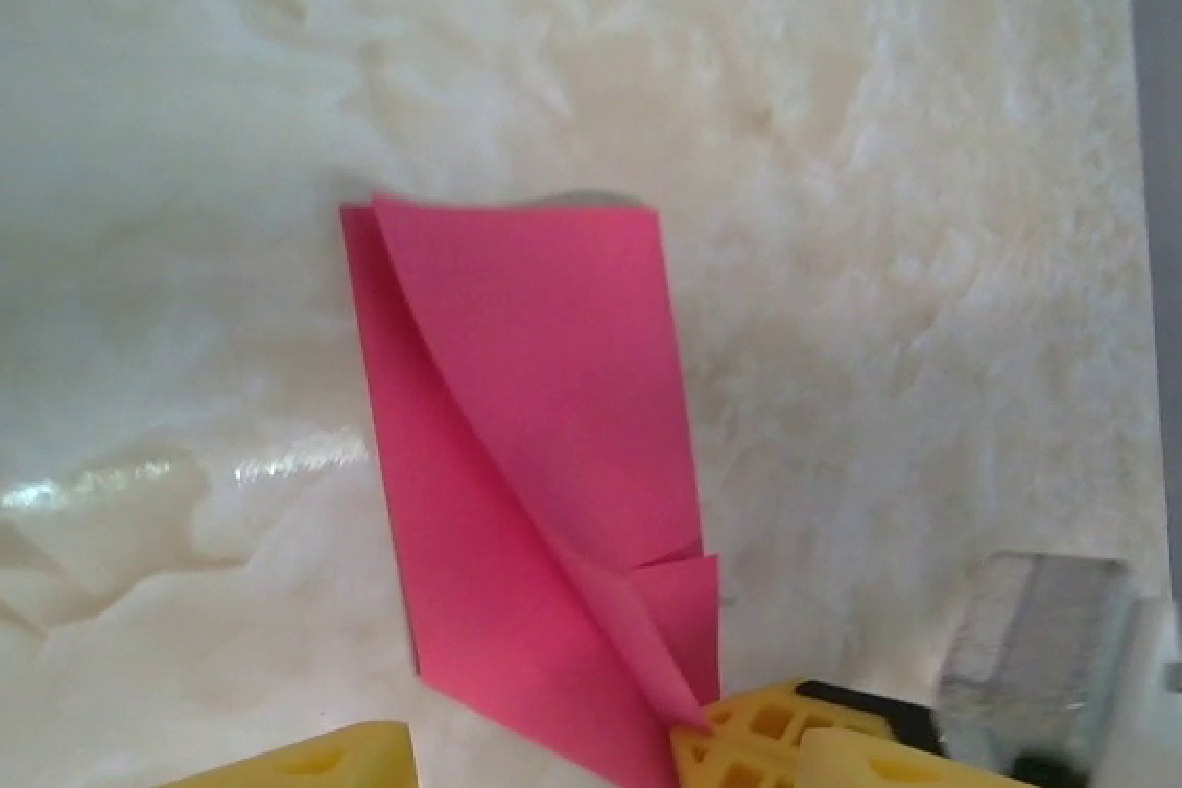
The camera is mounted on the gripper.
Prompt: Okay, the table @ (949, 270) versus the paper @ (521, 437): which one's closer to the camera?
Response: the paper

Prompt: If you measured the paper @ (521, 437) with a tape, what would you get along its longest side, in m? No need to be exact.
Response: 0.14 m

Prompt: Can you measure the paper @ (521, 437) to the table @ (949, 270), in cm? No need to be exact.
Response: 23 cm

